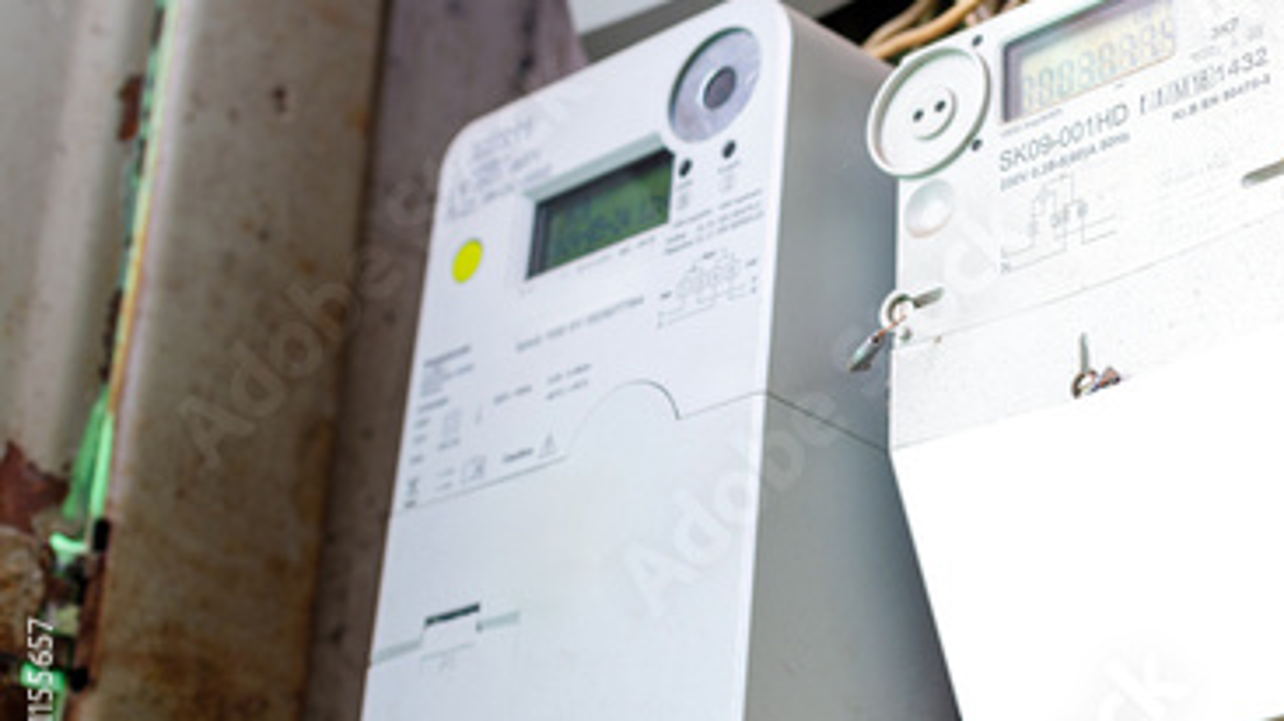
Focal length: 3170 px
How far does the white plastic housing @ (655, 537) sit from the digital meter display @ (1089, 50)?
Estimated: 139 mm.

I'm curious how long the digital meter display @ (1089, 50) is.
40 mm.

